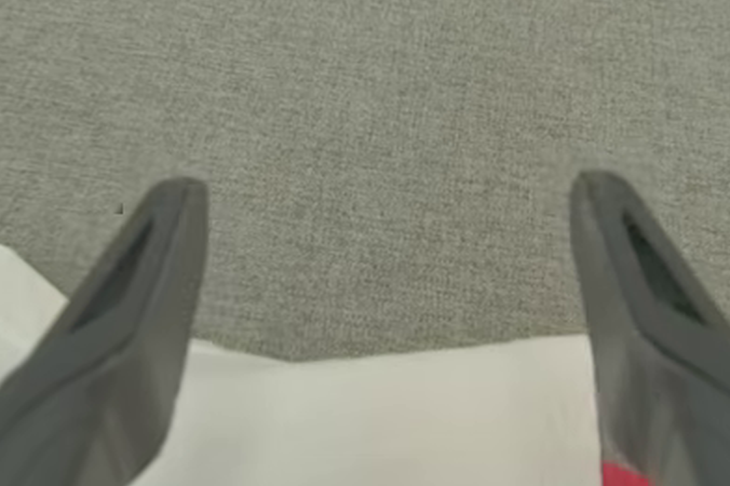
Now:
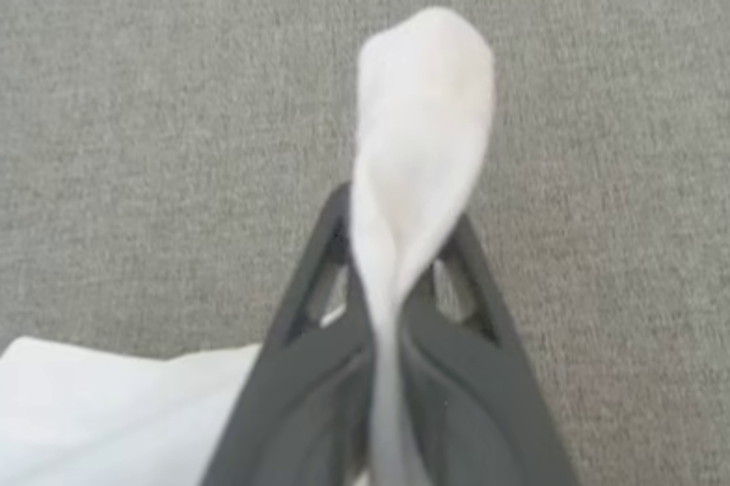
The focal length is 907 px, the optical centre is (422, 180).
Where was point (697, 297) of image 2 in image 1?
[662, 192]
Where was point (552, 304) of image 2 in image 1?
[538, 167]
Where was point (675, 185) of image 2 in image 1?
[662, 108]
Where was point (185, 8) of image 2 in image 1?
out of view
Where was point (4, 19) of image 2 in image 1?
out of view
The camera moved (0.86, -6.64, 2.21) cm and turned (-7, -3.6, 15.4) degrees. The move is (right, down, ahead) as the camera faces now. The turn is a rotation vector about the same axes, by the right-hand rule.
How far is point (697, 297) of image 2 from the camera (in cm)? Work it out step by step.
In image 1: (662, 192)
Lens distortion: small
With the camera's turn undone = (662, 192) rotated by (7, 3.6, -15.4) degrees = (706, 7)
Disparity in y = 7 - 297 = -290 px
Pixels from centre = 7 - 180 = -173 px
Depth = (focal length × move down - pixels from centre × move ahead) / disparity = (907 × (-6.64) - (-173) × 2.21) / (-290) = (-6022.48 - (-382.33)) / (-290) = -5640.15 / (-290) = 19.4 cm
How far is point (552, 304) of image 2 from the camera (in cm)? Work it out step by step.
In image 1: (538, 167)
Lens distortion: small
With the camera's turn undone = (538, 167) rotated by (7, 3.6, -15.4) degrees = (575, 17)
Disparity in y = 17 - 304 = -287 px
Pixels from centre = 17 - 180 = -163 px
Depth = (focal length × move down - pixels from centre × move ahead) / disparity = (907 × (-6.64) - (-163) × 2.21) / (-287) = (-6022.48 - (-360.23)) / (-287) = -5662.25 / (-287) = 19.7 cm
